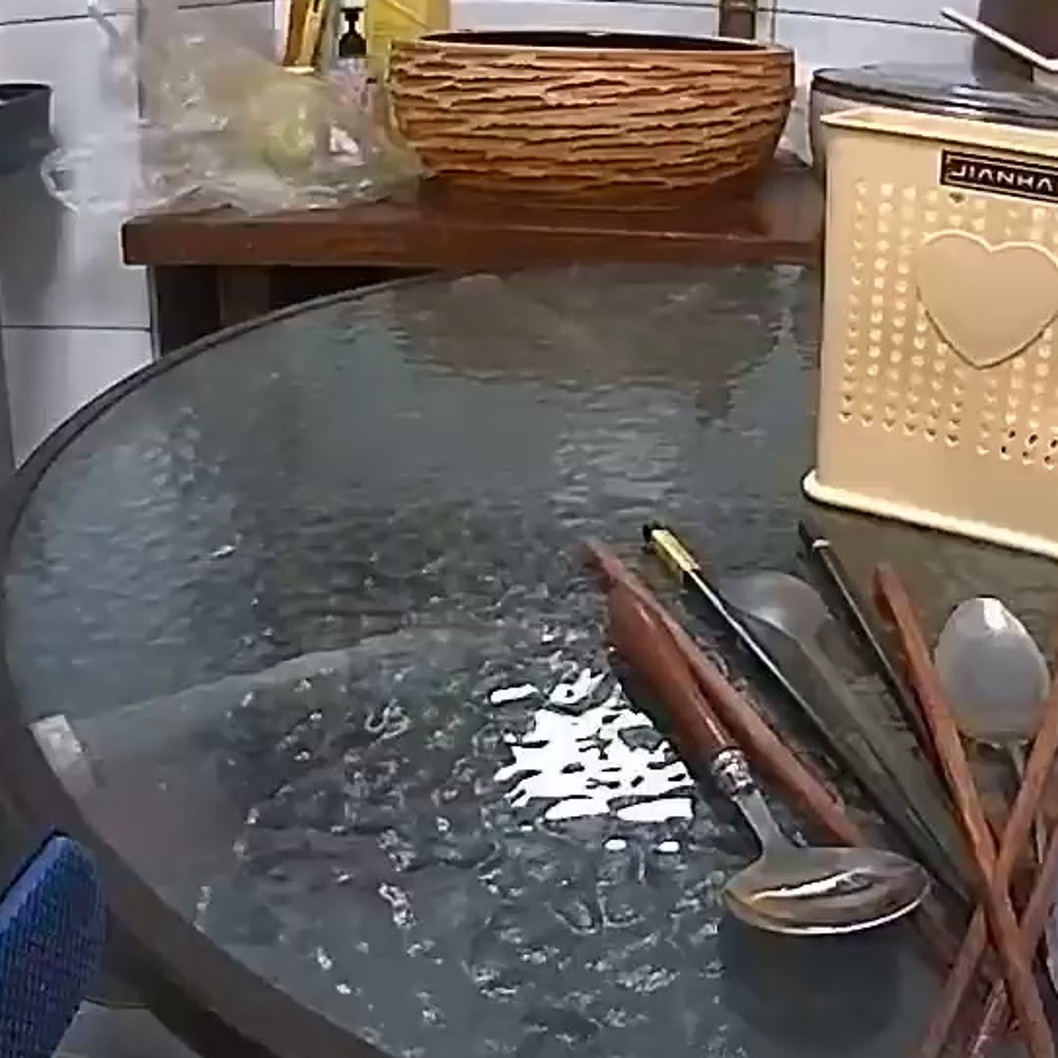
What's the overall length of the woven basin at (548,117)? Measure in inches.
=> 14
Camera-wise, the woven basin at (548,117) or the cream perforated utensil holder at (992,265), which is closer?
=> cream perforated utensil holder
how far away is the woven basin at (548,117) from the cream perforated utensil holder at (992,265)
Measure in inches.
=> 24
